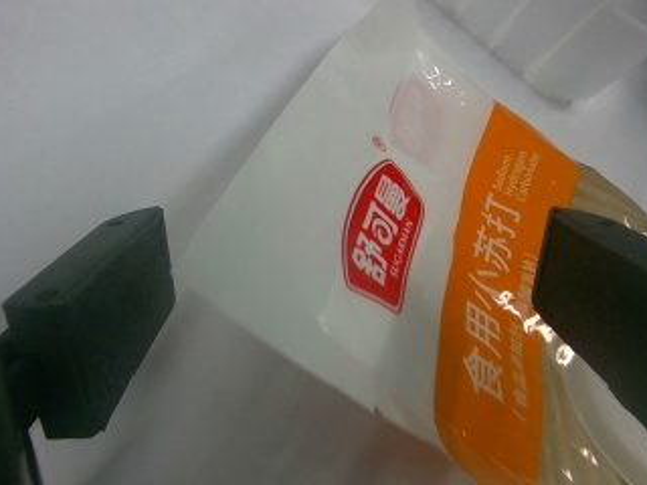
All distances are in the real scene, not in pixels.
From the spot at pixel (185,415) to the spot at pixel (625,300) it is 3.7 in.
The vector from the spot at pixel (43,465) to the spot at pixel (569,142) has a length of 9.9 in.
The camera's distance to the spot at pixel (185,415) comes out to 3.9 in.
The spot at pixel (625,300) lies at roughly 3.0 in from the camera.
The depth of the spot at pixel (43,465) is 3.2 in.
